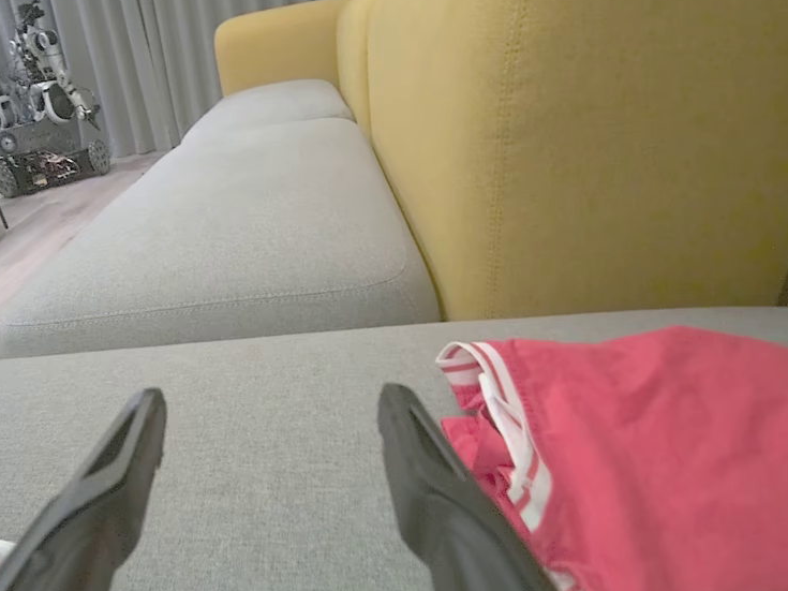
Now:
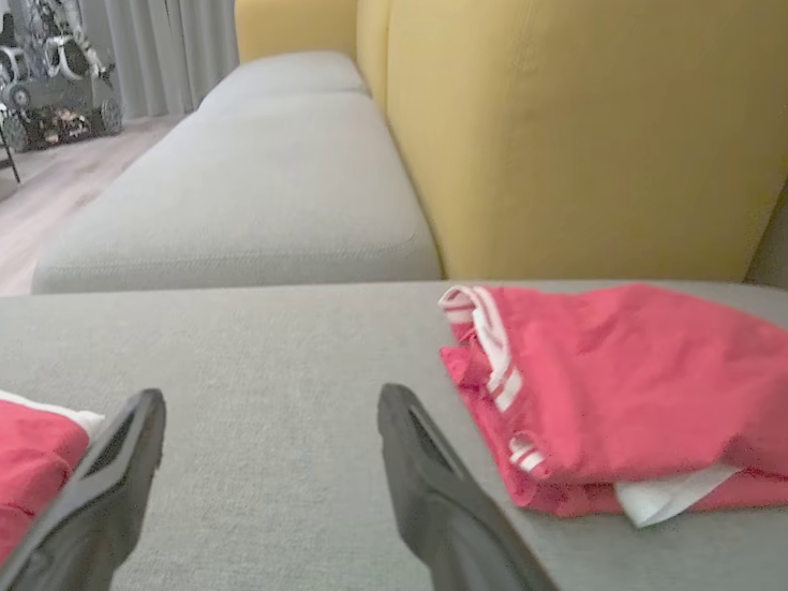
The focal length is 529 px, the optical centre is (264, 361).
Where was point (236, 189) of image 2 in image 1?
[210, 228]
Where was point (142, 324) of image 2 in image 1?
[90, 398]
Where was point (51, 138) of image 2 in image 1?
[40, 182]
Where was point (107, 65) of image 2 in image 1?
[93, 107]
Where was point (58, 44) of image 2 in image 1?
[42, 89]
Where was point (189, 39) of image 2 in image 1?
[172, 76]
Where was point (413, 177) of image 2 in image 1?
[401, 202]
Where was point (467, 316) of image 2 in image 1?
[472, 379]
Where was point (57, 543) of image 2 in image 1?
on the gripper
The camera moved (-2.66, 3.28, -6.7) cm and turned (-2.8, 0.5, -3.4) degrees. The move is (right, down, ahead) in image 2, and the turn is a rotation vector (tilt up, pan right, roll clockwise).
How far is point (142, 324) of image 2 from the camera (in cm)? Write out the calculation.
In image 1: (90, 398)
Lens distortion: small
Without the rotation = (90, 398) rotated by (2.8, -0.5, 3.4) degrees = (84, 362)
Parallax in x = 84 - 142 = -58 px
Pixels from centre = 84 - 264 = -180 px
Depth = (focal length · move right - pixels from centre · move ahead) / parallax = (529 · (-2.66) - (-180) · (-6.7)) / (-58) = (-1407.14 - 1206) / (-58) = -2613.14 / (-58) = 45.1 cm
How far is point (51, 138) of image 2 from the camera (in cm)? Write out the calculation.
In image 1: (40, 182)
Lens distortion: small
Without the rotation = (40, 182) rotated by (2.8, -0.5, 3.4) degrees = (42, 138)
Parallax in x = 42 - 51 = -9 px, too small to triangulate
Depth ≈ 309.3 cm
